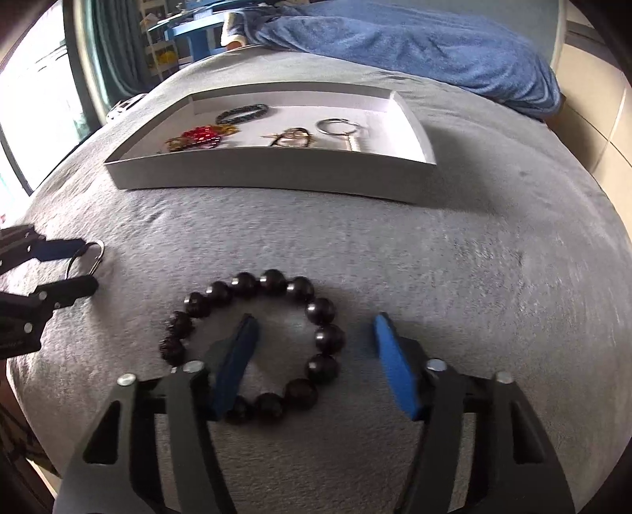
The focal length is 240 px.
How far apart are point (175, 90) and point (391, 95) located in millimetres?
496

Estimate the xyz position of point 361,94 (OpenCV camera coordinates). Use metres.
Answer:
(0.062, -0.211, 0.255)

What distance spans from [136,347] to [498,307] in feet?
0.70

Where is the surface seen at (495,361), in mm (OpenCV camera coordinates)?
(101, 56, 98)

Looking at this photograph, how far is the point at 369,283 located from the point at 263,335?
0.205 feet

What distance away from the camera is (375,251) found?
142mm

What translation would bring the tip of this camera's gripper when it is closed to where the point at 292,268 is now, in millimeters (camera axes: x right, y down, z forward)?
(-13, -32, 6)

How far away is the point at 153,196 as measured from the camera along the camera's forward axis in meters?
0.18

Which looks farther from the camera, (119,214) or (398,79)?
(398,79)

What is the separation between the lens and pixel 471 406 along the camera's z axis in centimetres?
5.3

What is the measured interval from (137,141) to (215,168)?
147mm

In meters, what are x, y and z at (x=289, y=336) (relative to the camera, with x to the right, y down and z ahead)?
(-0.011, 0.037, 0.113)

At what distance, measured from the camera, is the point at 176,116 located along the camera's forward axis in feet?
0.83

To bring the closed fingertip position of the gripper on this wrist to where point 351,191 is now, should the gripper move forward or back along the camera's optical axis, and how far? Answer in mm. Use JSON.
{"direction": "forward", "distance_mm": 38}

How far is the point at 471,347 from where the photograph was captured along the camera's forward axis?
0.343ft

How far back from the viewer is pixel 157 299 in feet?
0.40

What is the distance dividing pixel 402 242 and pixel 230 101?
300 mm

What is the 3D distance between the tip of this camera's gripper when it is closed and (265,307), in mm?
29

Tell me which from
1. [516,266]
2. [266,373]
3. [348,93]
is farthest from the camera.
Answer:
[348,93]

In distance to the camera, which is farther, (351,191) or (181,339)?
(351,191)

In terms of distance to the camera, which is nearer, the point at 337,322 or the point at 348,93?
the point at 337,322

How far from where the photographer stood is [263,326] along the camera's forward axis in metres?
0.12

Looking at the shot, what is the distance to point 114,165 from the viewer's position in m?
0.15

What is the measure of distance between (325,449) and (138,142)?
0.32 metres

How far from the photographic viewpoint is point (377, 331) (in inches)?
4.30

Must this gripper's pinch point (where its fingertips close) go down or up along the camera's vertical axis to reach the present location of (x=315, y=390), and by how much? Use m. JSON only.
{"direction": "down", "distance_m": 0.019}

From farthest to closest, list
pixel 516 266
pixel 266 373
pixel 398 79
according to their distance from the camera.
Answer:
pixel 398 79, pixel 516 266, pixel 266 373
